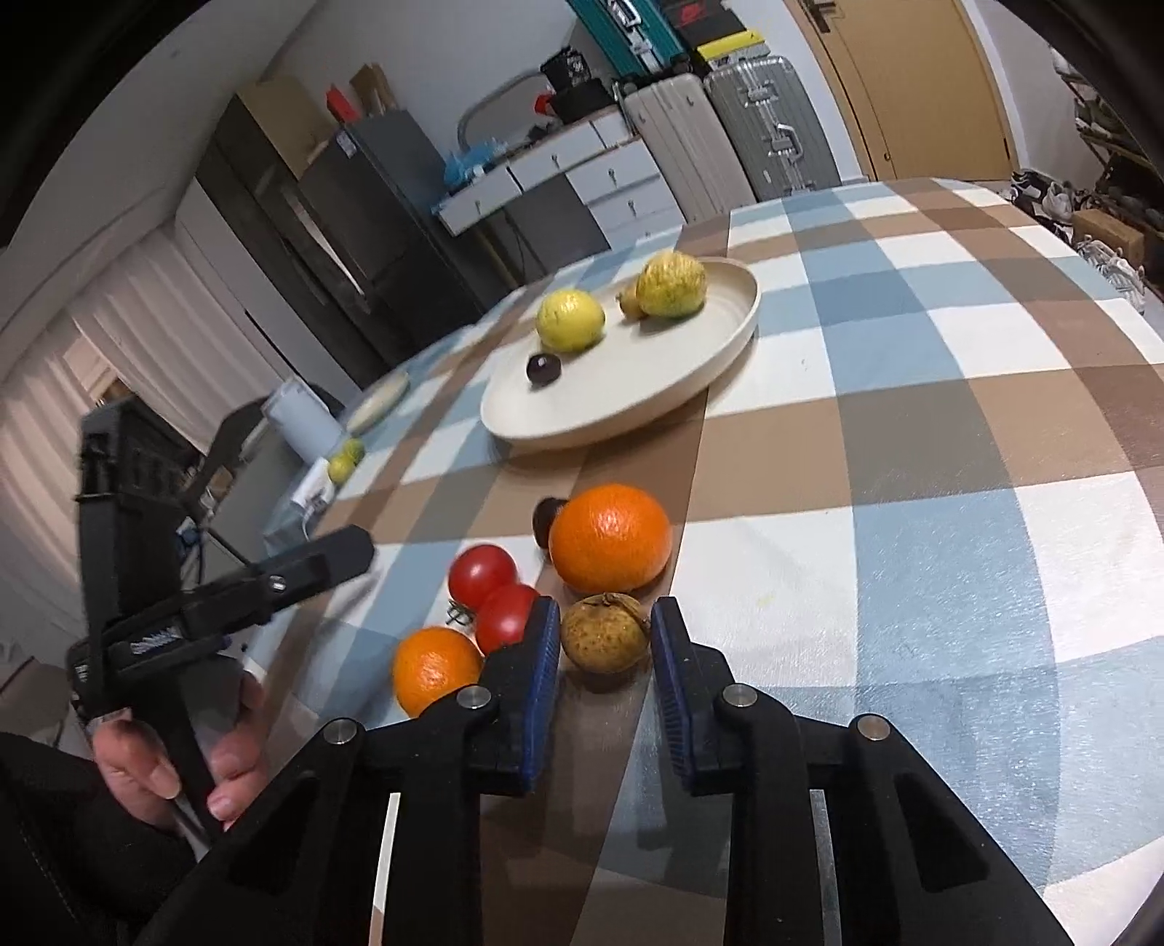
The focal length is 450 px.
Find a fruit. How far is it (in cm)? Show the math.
Location: (612, 533)
Opposite edges: (549, 542), (671, 534)
Apparent size = √((671 − 549)² + (542 − 534)²) = 122 px
Physical size ≈ 4.2 cm
Distance = focal length × physical size ÷ apparent size = 450 × 4.2 ÷ 122 = 15.5 cm
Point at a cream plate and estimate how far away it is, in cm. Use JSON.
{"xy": [648, 366], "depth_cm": 27.1}
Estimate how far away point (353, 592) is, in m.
0.28
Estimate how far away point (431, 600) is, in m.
0.23
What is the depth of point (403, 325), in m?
2.28
